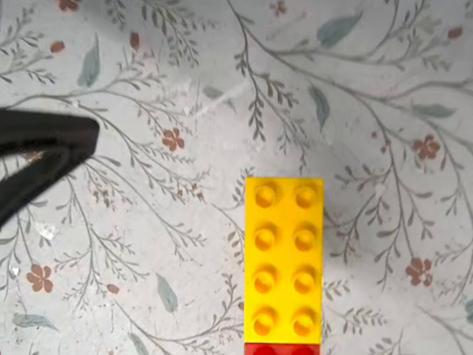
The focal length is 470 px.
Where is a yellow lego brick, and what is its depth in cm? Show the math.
Location: (285, 204)
Opposite edges: (245, 260), (322, 261)
Span in pixels = √((322 - 245)² + (261 - 260)²) = 77 px
True span ≈ 3.1 cm
Distance = focal length × true span / span in pixels = 470 × 3.1 / 77 = 18.9 cm
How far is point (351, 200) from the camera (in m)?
0.304
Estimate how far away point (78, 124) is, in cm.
15.0
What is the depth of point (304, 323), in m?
0.191
